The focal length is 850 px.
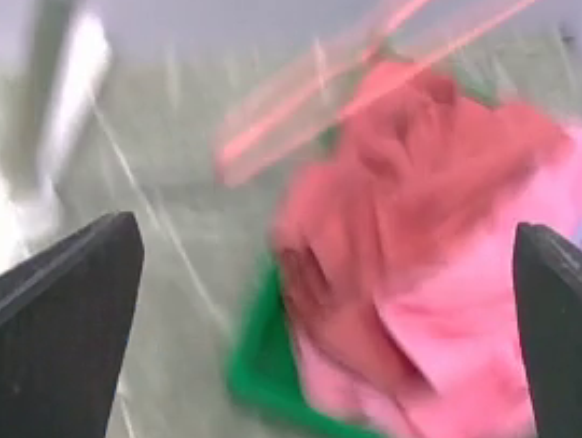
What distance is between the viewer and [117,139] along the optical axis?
0.716 m

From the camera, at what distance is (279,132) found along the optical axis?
767 millimetres

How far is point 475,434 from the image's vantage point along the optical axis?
615 millimetres

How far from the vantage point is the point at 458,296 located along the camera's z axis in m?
0.610

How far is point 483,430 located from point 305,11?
41.8 centimetres

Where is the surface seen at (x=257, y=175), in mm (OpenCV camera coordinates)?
(-28, -38, 735)

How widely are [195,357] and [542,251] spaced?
1.727 feet

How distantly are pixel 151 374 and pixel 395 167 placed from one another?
0.793 feet

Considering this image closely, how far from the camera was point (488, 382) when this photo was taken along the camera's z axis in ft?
2.036

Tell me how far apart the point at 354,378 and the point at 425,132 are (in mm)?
223

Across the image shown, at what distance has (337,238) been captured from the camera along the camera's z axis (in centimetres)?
63.4

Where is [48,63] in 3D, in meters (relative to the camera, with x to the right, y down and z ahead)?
(-0.139, -0.090, 0.493)

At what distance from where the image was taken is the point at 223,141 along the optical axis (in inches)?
29.31

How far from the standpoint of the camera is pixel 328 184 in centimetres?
63.2

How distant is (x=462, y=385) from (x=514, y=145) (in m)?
0.195

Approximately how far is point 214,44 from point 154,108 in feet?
0.334

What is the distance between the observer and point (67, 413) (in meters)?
0.120

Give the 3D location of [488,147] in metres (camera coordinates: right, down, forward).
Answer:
(0.158, -0.057, 0.664)
